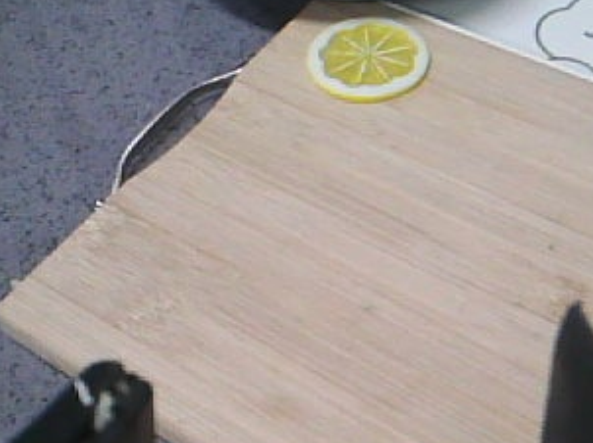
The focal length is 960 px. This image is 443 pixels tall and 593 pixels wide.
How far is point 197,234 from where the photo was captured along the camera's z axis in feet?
1.317

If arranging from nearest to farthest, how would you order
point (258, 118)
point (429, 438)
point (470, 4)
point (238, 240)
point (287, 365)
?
point (429, 438) → point (287, 365) → point (238, 240) → point (258, 118) → point (470, 4)

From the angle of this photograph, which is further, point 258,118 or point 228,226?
point 258,118

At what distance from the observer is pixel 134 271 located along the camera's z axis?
15.44 inches

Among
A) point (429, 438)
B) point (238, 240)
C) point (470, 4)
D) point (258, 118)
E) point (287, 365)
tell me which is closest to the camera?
point (429, 438)

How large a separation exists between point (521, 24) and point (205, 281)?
223 millimetres

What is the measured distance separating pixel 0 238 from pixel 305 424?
6.62 inches

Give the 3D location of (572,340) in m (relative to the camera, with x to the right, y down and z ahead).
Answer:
(0.030, 0.013, 0.107)

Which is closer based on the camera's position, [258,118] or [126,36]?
[258,118]

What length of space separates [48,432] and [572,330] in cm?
6.0

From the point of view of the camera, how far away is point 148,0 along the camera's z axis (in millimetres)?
526

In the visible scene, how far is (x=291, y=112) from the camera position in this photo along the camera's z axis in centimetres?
44.2

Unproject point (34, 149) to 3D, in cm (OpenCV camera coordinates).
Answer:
(-12.4, -3.4, 46.0)

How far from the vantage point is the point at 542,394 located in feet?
1.135

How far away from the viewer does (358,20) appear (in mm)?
475

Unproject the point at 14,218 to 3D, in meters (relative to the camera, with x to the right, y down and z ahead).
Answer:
(-0.125, -0.002, 0.434)

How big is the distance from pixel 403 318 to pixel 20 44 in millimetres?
266

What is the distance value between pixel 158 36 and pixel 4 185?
0.118m

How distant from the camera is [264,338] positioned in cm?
36.9

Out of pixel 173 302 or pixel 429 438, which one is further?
pixel 173 302

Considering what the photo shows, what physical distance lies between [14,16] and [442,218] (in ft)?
0.887

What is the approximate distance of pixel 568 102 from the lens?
0.435m

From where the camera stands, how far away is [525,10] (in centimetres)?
49.8
